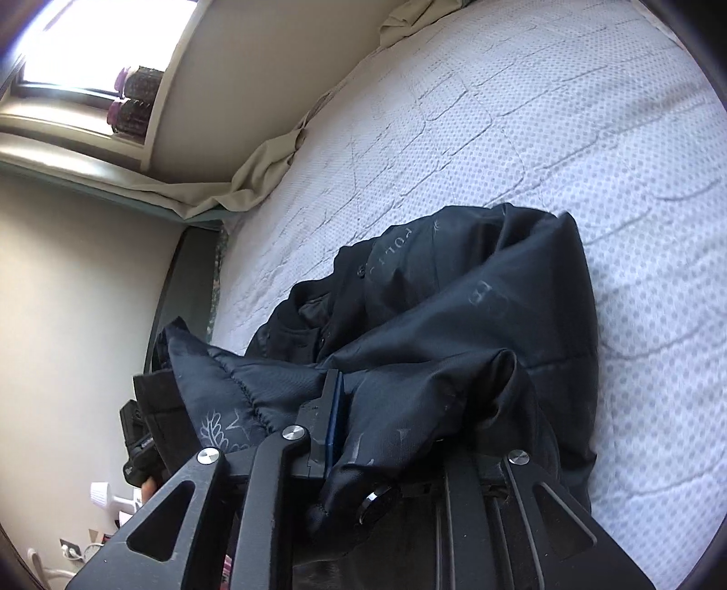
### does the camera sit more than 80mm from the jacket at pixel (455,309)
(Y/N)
Y

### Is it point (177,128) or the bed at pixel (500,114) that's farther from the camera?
Point (177,128) is further.

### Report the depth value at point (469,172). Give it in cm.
21.4cm, roughly.

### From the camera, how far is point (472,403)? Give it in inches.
3.5in, roughly.

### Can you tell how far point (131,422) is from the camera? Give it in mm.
Looks like 271mm.

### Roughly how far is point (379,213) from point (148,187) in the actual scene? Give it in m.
Roughly 0.981m.

